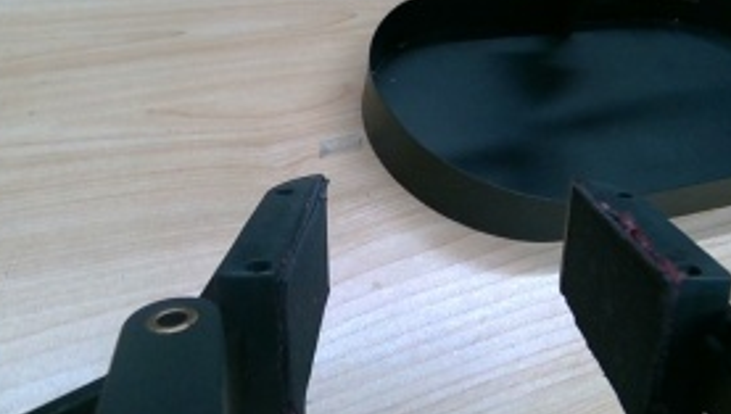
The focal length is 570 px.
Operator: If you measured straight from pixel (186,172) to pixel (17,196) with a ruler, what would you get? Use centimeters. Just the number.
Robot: 6.4
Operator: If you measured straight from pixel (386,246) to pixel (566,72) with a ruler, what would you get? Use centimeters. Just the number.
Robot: 16.6
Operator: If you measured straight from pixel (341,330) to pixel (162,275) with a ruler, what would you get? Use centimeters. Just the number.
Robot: 7.0
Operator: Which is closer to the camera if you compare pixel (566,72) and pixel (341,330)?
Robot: pixel (341,330)
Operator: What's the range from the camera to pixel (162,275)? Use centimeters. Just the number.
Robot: 21.8
